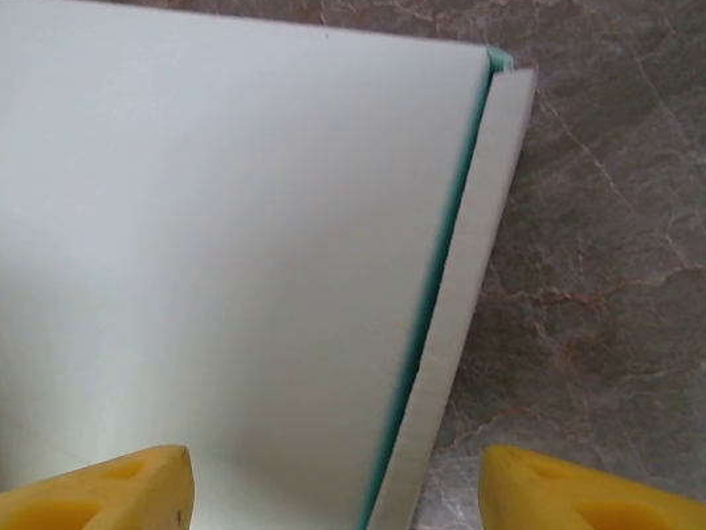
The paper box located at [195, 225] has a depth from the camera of 101 mm.
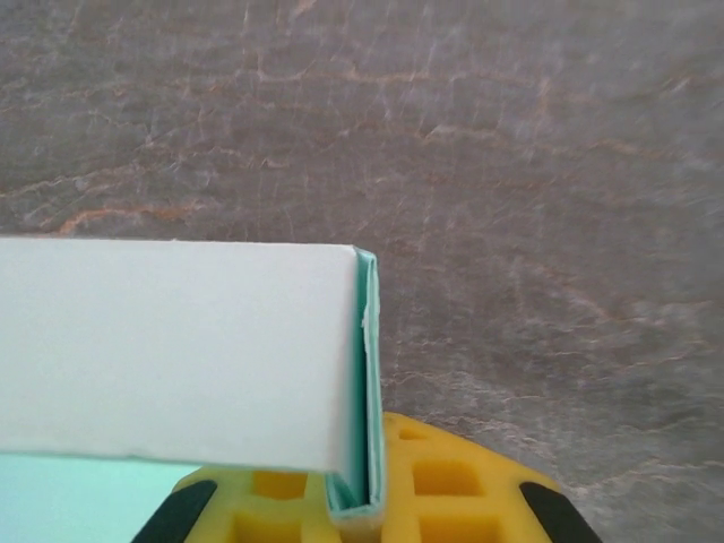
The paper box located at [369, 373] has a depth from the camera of 68 mm.
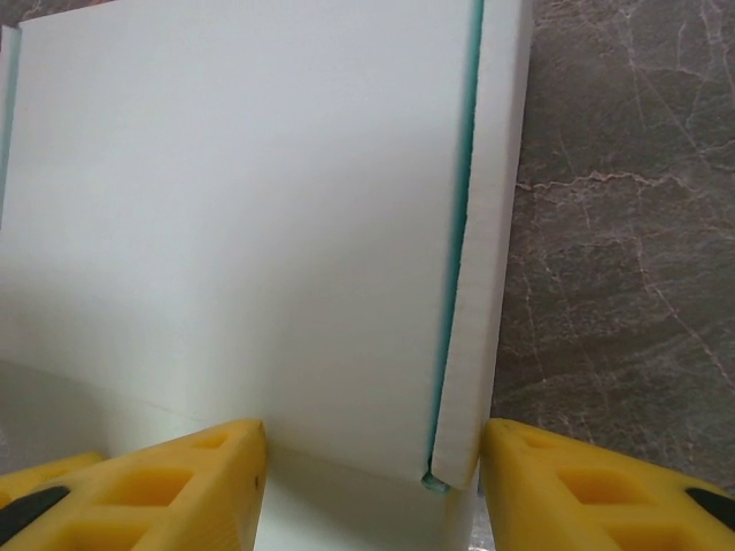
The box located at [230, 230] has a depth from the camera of 101 mm.
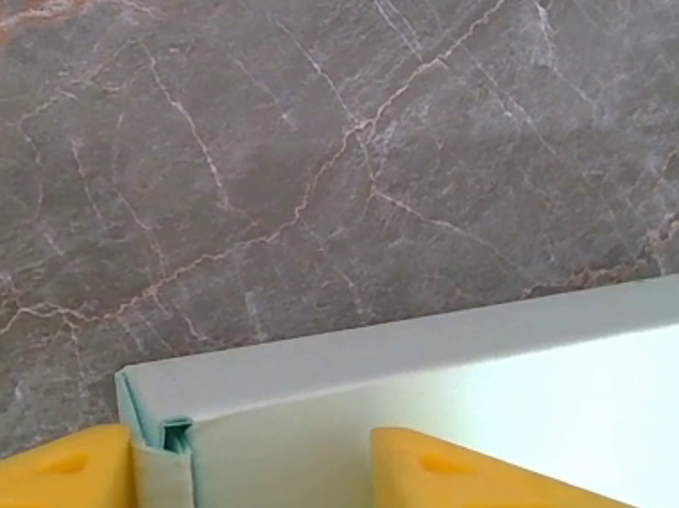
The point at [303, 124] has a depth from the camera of 134 mm.
